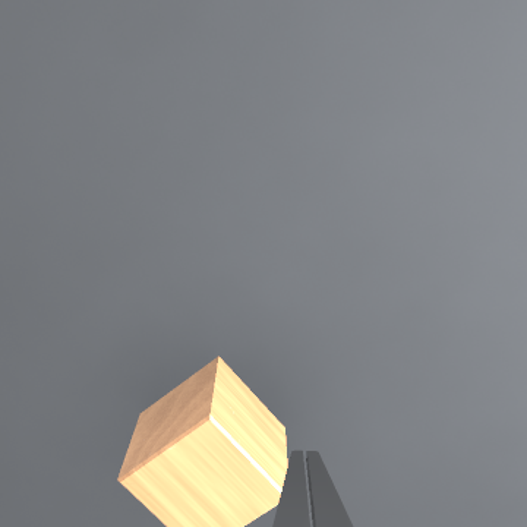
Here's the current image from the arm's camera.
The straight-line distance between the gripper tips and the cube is 0.031 m.
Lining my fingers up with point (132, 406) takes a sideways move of 0.062 m left.
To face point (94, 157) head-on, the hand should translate 0.069 m left and 0.080 m up.
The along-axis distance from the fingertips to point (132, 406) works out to 0.046 m.
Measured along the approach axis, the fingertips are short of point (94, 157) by 0.047 m.
